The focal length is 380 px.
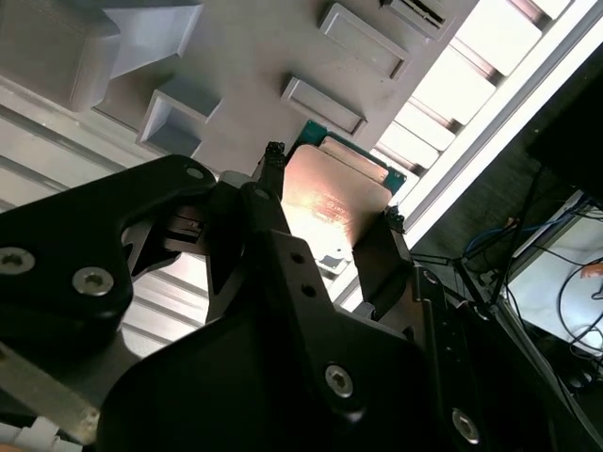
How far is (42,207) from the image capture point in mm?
73

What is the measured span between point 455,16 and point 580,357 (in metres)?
1.819

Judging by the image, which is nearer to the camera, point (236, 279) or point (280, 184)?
point (236, 279)

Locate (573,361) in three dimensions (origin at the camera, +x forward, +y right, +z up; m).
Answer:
(1.545, 1.144, -0.573)

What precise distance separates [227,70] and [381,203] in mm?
154

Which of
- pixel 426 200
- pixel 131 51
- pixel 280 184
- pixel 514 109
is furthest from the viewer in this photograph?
pixel 426 200

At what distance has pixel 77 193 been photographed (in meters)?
0.080

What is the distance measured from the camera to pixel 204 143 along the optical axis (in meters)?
0.268

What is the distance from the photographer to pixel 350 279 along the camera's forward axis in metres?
0.339

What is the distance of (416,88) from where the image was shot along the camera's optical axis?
25.3cm

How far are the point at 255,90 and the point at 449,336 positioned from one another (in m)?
0.207

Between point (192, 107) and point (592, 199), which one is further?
point (592, 199)

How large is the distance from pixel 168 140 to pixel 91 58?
0.134 meters

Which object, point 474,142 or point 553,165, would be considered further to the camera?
point 553,165

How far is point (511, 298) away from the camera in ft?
4.232

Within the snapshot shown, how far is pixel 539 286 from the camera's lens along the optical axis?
1271 mm

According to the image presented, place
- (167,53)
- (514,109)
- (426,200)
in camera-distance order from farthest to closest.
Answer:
(426,200)
(514,109)
(167,53)

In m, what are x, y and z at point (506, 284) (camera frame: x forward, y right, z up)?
(1.258, 0.700, -0.205)

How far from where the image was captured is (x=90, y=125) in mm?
267

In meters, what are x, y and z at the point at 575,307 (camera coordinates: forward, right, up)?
(1.325, 0.987, -0.298)

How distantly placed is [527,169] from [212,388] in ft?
4.505

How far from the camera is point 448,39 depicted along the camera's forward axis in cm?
23.1

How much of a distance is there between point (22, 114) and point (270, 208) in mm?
257
